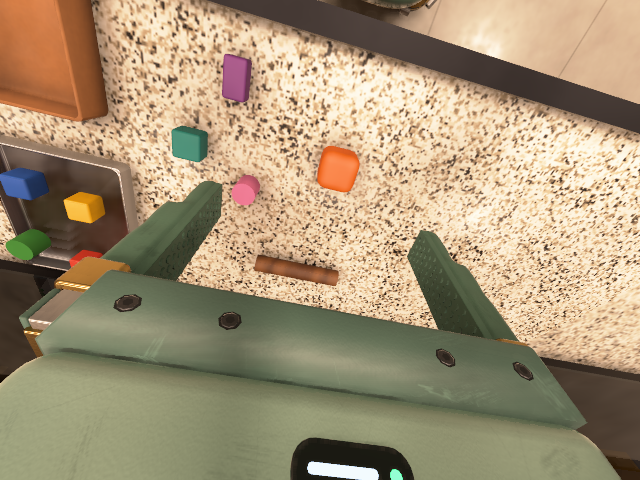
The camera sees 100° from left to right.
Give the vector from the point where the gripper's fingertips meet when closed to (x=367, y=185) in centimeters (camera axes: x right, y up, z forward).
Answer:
(7.8, 8.1, 29.6)

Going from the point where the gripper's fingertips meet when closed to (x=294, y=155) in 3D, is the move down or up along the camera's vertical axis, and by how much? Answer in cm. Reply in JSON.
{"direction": "up", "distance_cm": 12.3}

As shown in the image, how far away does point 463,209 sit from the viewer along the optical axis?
0.469 meters

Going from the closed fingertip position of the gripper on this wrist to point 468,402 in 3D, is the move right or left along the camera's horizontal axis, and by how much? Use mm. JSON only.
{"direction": "right", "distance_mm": 30}

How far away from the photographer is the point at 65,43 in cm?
30.5

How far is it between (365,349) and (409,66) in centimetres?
40.7

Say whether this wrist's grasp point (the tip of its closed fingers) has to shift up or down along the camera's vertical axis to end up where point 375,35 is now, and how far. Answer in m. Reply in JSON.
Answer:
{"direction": "up", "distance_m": 0.234}

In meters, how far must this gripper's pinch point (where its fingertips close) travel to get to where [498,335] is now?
0.095

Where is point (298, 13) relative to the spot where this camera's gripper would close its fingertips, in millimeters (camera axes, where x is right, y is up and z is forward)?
(-26, 251, 158)

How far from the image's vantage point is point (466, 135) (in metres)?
0.404

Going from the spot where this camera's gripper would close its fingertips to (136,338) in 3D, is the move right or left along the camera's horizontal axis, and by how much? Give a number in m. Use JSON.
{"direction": "left", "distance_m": 0.035}

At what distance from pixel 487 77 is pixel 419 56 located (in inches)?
3.66

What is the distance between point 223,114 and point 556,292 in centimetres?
72.8

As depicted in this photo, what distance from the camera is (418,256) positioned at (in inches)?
5.88

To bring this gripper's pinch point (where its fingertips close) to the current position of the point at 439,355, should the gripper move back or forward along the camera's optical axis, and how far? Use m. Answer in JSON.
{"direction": "back", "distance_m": 0.089}

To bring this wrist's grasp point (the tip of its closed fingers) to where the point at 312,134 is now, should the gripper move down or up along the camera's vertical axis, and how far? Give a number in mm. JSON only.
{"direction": "up", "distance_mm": 149}

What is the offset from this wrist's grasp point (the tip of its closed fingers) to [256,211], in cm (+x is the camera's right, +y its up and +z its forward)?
(-11.3, 4.1, 32.4)

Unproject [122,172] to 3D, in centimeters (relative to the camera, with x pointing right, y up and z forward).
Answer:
(-30.5, 10.4, 41.7)

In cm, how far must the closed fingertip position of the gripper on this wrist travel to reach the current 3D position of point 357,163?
25.1

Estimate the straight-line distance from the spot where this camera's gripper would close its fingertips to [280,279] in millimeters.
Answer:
427
